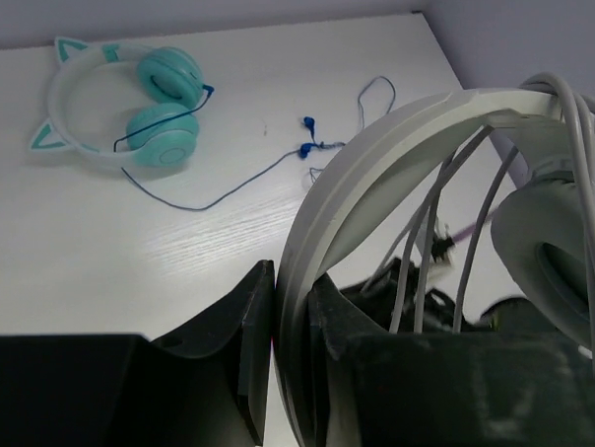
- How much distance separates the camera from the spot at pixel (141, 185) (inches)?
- It's roughly 19.8 in from the lens.
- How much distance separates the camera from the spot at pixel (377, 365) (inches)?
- It's roughly 1.2 in from the lens.
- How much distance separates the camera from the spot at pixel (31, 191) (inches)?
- It's roughly 18.0 in from the lens.
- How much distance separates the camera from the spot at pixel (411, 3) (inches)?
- It's roughly 30.5 in from the lens.
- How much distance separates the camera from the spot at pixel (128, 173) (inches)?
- It's roughly 19.8 in from the lens.
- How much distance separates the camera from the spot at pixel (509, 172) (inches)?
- It's roughly 29.5 in from the lens.
